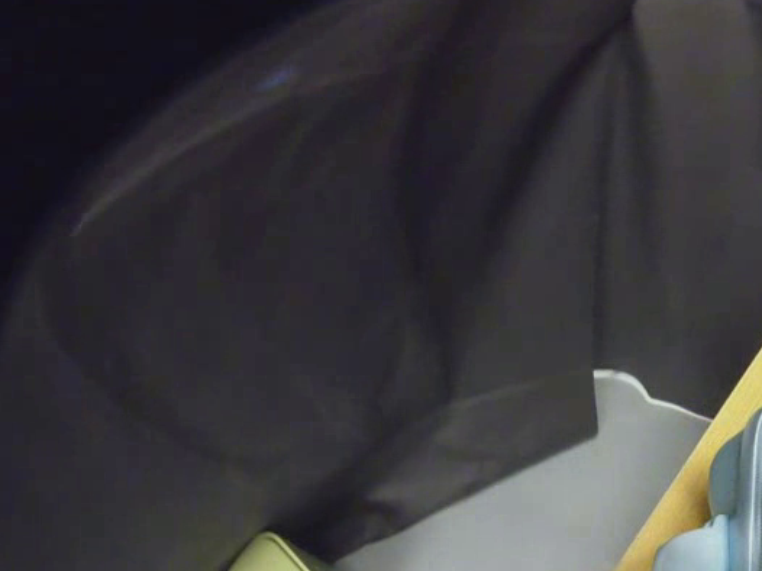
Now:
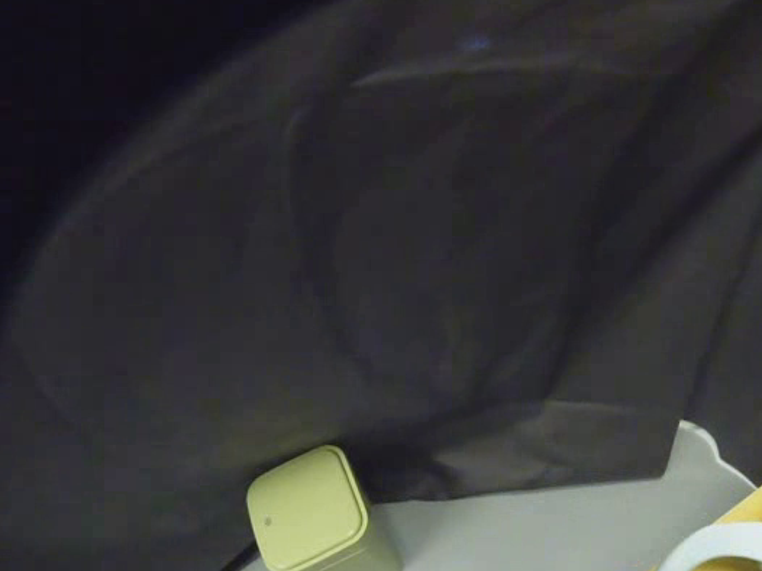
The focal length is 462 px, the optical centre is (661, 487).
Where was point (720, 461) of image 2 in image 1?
[652, 400]
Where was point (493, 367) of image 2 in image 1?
[378, 399]
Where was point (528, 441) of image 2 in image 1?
[449, 449]
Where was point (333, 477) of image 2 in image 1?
[280, 563]
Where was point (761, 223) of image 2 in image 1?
[602, 157]
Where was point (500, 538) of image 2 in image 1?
[464, 550]
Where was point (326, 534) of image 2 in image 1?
out of view
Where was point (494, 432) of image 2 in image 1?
[413, 453]
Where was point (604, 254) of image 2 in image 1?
[440, 247]
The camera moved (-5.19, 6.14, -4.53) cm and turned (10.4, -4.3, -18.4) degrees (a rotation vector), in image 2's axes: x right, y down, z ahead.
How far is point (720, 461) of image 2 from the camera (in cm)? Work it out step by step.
In image 1: (652, 400)
Lens distortion: too large to triangulate
Depth by eye ~ 123.9 cm
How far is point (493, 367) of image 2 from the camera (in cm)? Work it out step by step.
In image 1: (378, 399)
Lens distortion: too large to triangulate
Depth by eye ~ 66.3 cm
